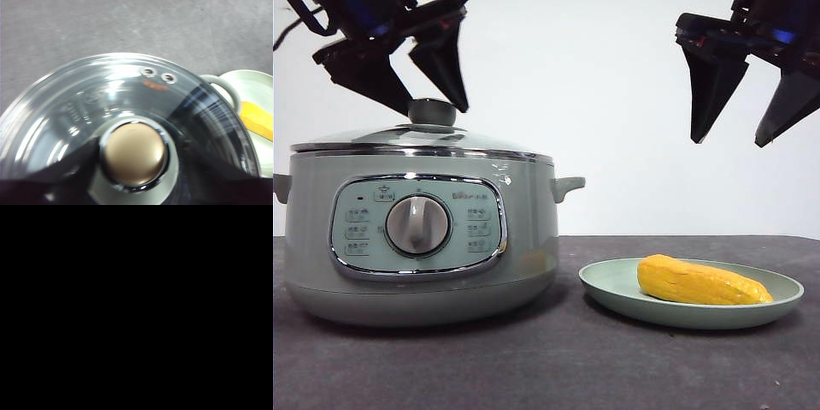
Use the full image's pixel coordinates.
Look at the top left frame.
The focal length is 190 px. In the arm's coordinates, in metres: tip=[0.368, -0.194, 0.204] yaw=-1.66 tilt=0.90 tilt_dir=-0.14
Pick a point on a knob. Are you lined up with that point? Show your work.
Knob: at (134, 154)
Where the gripper would land if lowered straight down: (139, 142)
Error right in the picture ≈ -0.004 m
Error up in the picture ≈ -0.010 m
Picture right, in the arm's axes = (cos(yaw), sin(yaw)) = (cos(-1.66), sin(-1.66)) = (-0.089, -0.996)
Picture up, in the arm's axes = (-sin(yaw), cos(yaw)) = (0.996, -0.089)
Move = error right · picture right + error up · picture up = -0.004 · (-0.089, -0.996) + (-0.010) · (0.996, -0.089) = (-0.010, 0.005) m
Goal = tip + move = (0.368, -0.194) + (-0.010, 0.005) = (0.358, -0.189) m
Length of the move = √((-0.010)² + 0.005²) = 0.011 m
Lined up (within 0.02 m)? 0.011 < 0.02, so yes
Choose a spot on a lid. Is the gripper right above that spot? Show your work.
Lid: at (107, 85)
Where the gripper would land if lowered straight down: (139, 142)
Error right in the picture ≈ -0.033 m
Error up in the picture ≈ 0.082 m
Picture right, in the arm's axes = (cos(yaw), sin(yaw)) = (cos(-1.66), sin(-1.66)) = (-0.089, -0.996)
Picture up, in the arm's axes = (-sin(yaw), cos(yaw)) = (0.996, -0.089)
Move = error right · picture right + error up · picture up = -0.033 · (-0.089, -0.996) + 0.082 · (0.996, -0.089) = (0.085, 0.026) m
Goal = tip + move = (0.368, -0.194) + (0.085, 0.026) = (0.453, -0.168) m
Length of the move = √(0.085² + 0.026²) = 0.089 m
Lined up (within 0.02 m)? 0.089 ≥ 0.02, so no
